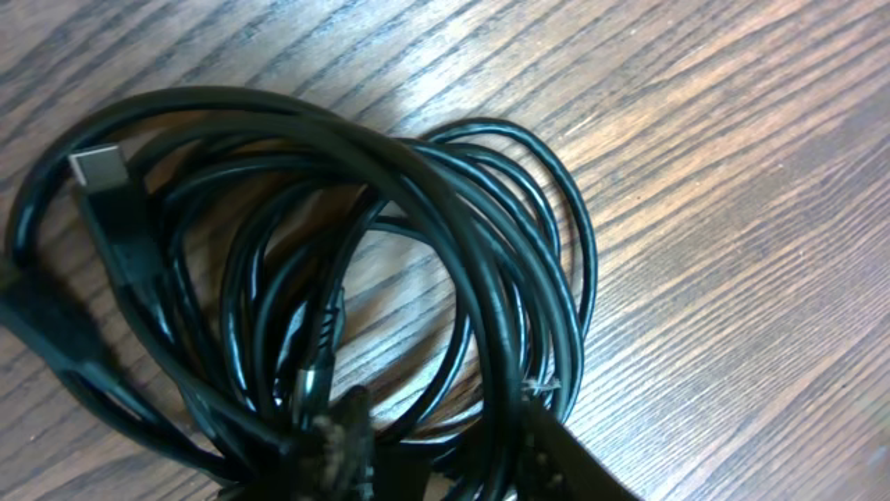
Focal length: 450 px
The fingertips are five centimetres off the work surface.
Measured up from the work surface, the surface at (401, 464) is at four centimetres.
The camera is thirteen centimetres above the work surface.
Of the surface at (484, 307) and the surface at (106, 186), the surface at (484, 307) is higher.
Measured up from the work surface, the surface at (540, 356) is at three centimetres.
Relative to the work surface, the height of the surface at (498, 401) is six centimetres.
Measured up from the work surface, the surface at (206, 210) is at zero centimetres.
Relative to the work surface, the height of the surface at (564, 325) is three centimetres.
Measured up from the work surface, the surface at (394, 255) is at zero centimetres.
